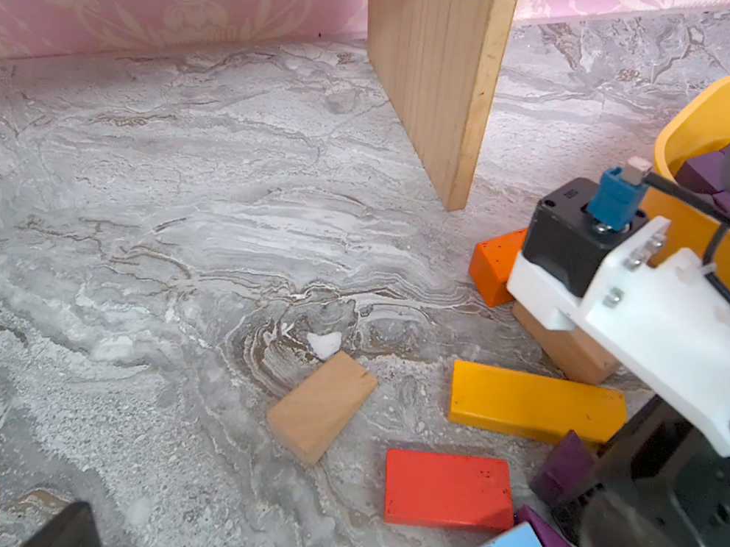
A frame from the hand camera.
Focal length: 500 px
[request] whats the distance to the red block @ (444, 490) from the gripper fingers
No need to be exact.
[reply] 16 cm from the fingertips.
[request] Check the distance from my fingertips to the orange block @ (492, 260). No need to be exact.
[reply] 23 cm in a straight line.
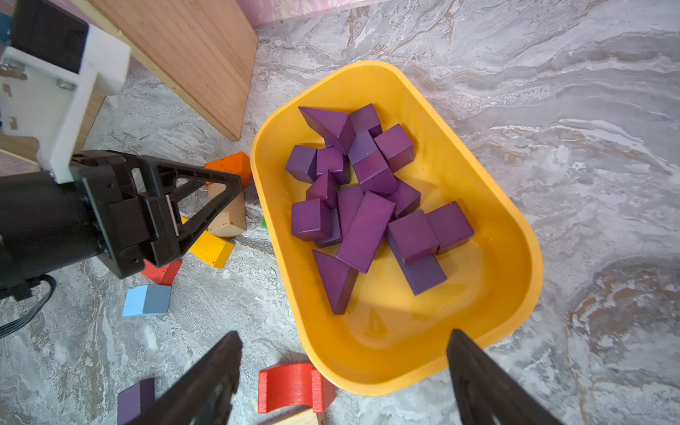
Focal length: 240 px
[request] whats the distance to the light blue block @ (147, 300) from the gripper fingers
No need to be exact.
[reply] 28 cm from the fingertips.
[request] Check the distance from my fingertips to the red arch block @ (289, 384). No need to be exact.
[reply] 15 cm in a straight line.
